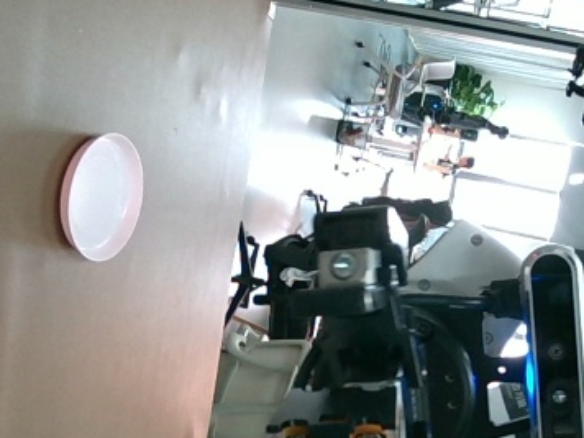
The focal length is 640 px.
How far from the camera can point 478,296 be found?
0.329 m

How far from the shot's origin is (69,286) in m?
0.958

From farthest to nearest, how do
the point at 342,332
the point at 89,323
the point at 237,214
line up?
1. the point at 237,214
2. the point at 89,323
3. the point at 342,332

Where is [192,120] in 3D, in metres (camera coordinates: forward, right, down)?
(1.257, -0.181, -0.181)

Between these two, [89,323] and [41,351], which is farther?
[89,323]

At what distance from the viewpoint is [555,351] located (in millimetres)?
276

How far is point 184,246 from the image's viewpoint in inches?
51.58

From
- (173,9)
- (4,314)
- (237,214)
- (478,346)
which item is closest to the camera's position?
(478,346)

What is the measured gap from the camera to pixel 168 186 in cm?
120.3

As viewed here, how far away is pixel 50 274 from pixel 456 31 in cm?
96.9

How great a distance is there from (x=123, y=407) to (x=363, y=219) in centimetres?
105.1

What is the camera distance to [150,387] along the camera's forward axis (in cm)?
126.8

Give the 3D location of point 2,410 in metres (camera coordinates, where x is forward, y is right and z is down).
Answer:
(0.852, -0.371, 0.249)

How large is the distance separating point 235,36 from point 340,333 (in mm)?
1224

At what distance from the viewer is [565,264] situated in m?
0.277

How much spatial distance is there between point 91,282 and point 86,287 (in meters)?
0.014

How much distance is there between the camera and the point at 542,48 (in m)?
1.314

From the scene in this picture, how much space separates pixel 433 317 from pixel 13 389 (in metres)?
0.721

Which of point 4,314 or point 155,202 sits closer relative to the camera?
point 4,314

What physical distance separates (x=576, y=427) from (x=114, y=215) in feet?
2.799

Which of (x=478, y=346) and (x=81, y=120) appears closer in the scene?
(x=478, y=346)

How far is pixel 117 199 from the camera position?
1021 mm

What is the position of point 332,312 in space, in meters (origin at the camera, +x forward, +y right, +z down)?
(0.224, 0.014, 0.033)
